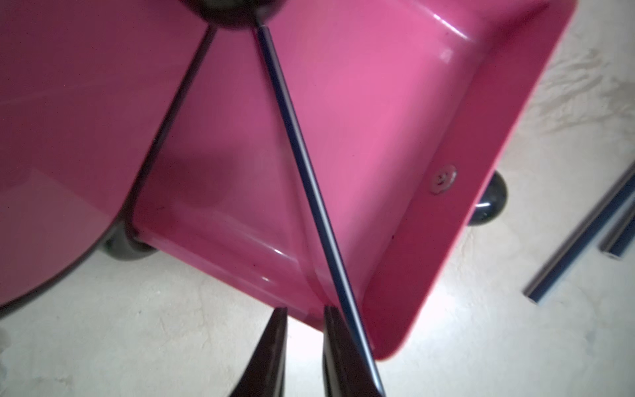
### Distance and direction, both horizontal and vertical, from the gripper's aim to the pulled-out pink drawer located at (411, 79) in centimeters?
5.7 centimeters right / 8.6 centimeters up.

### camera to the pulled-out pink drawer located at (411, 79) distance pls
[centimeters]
About 12.6 centimeters.

